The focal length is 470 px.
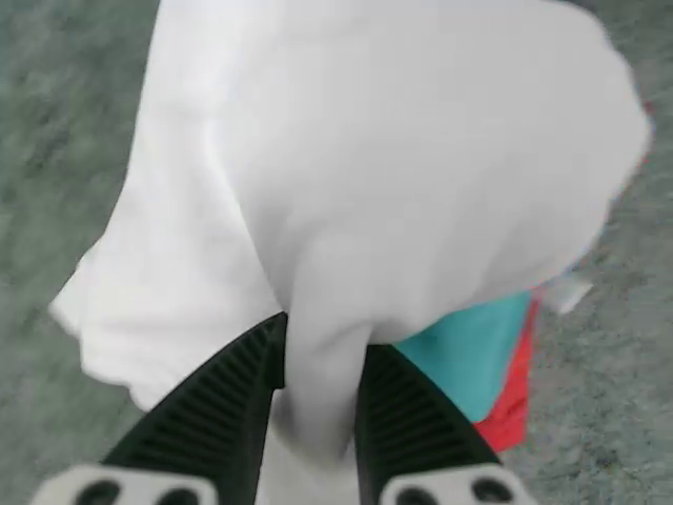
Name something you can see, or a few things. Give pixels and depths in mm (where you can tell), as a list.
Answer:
- white shirt [347, 169]
- teal shirt [468, 352]: 175 mm
- red shirt [511, 405]: 206 mm

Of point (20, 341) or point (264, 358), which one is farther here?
point (20, 341)

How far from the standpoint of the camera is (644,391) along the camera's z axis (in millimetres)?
253

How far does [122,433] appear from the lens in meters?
0.238

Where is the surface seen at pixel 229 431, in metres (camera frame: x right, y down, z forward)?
(-0.022, 0.033, 0.088)

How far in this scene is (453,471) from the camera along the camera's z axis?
0.251ft

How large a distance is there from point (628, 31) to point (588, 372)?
0.543 ft

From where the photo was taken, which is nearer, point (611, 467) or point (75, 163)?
point (75, 163)

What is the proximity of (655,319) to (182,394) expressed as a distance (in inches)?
9.54

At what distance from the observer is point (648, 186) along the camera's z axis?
0.746ft

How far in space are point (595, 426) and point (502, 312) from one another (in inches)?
5.33

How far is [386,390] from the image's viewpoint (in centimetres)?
10.2

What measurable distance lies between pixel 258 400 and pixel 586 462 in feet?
0.771

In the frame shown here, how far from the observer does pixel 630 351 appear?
0.247 meters

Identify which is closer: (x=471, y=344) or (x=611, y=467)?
(x=471, y=344)

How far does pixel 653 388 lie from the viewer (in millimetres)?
253

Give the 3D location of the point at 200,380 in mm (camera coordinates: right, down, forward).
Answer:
(-31, 27, 100)

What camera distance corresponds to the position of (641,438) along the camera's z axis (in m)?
0.259
